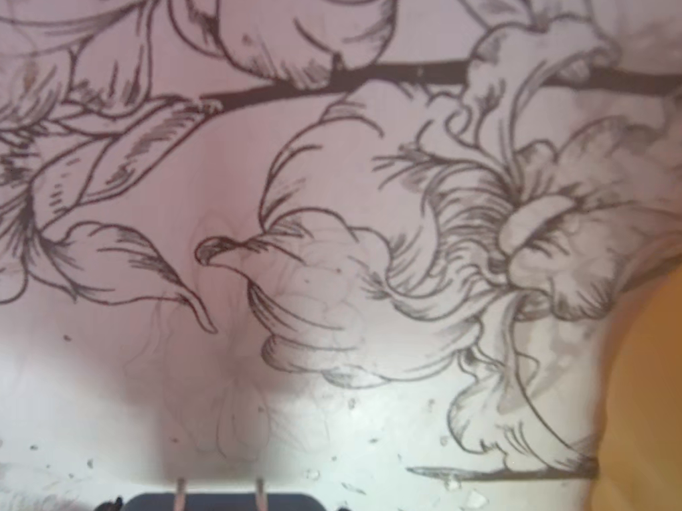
* **point (222,59) or point (158,479) in front:** Point (222,59)
* **point (604,3) or point (488,324) in front:** Point (604,3)
* **point (559,249) or point (398,499) in front:** Point (559,249)
* **lens-to-point (619,271) distance:** 11.6 cm
* **d(point (559,249), point (158,479)):** 10.9 cm
* **d(point (604,3), point (619,271)):** 5.2 cm
* **point (488,324)–point (398,499) distance:** 5.5 cm
